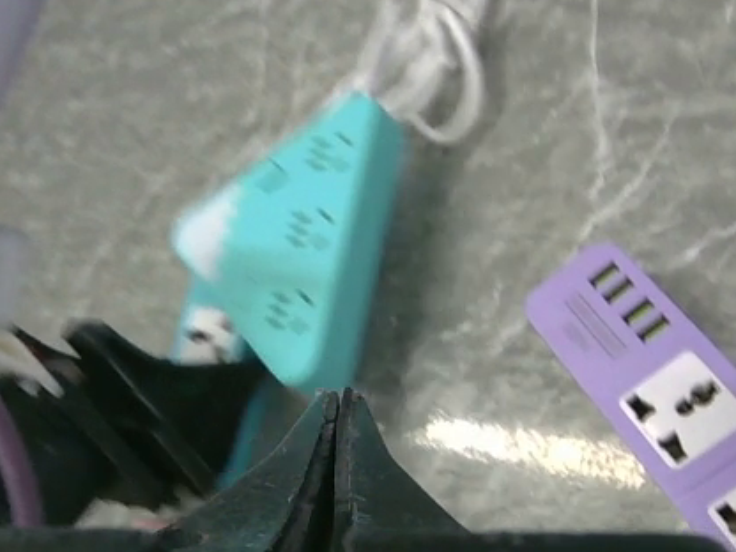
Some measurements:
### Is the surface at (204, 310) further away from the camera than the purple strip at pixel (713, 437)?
Yes.

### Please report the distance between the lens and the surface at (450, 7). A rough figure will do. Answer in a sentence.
From the viewpoint of this photo, the surface at (450, 7) is 44 cm away.

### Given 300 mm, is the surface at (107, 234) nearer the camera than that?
No.

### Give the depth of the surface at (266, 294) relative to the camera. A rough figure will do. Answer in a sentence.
Seen from the camera, the surface at (266, 294) lies at a depth of 33 cm.

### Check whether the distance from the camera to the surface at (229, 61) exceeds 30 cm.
Yes.

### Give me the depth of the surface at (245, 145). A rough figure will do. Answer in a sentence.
From the viewpoint of this photo, the surface at (245, 145) is 48 cm away.

